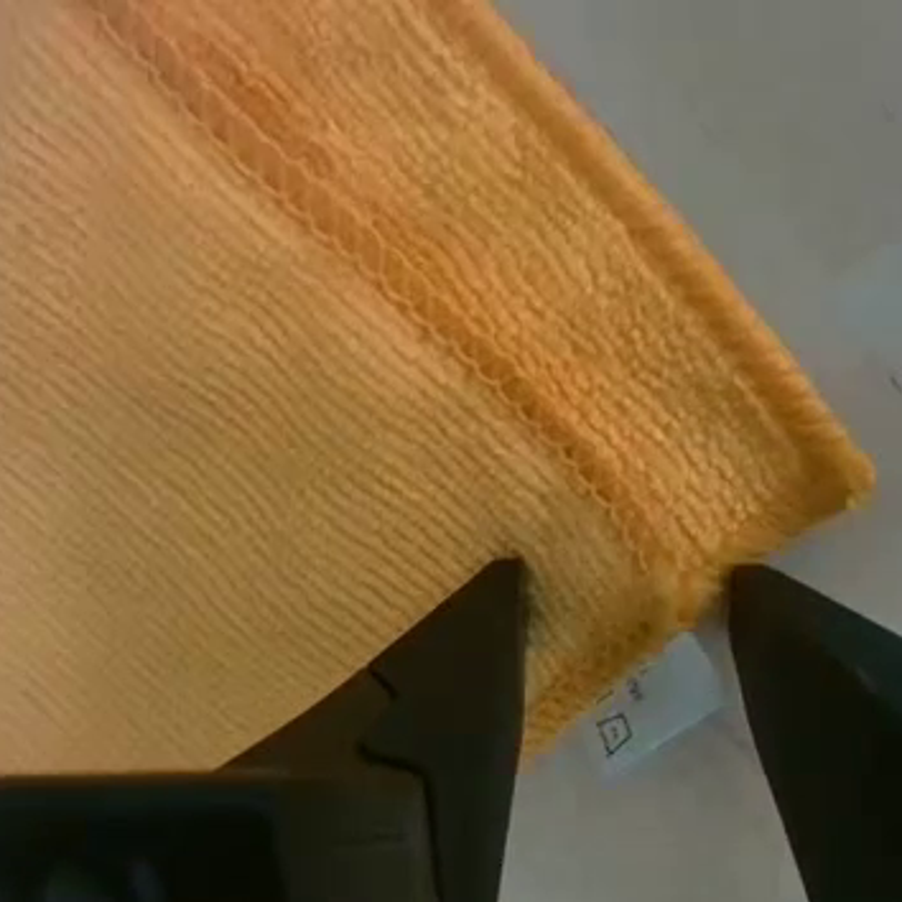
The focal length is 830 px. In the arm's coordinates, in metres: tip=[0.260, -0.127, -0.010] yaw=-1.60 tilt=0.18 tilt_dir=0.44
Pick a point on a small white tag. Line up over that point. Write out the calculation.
Small white tag: pixel (638, 709)
Where the gripper would land: (652, 597)
Gap right in the picture: about -0.001 m
Gap up in the picture: about -0.018 m
Picture right, in the arm's axes = (cos(yaw), sin(yaw)) = (cos(-1.60), sin(-1.60)) = (-0.029, -1.000)
Picture up, in the arm's axes = (-sin(yaw), cos(yaw)) = (1.000, -0.029)
Move = gap right * picture right + gap up * picture up = -0.001 * (-0.029, -1.000) + (-0.018) * (1.000, -0.029) = (-0.018, 0.002) m
Goal = tip + move = (0.260, -0.127) + (-0.018, 0.002) = (0.242, -0.125) m
Distance to move = sqrt((-0.018)^2 + 0.002^2) = 0.018 m
Lined up before moving (within 0.02 m)? 0.018 < 0.02, so yes
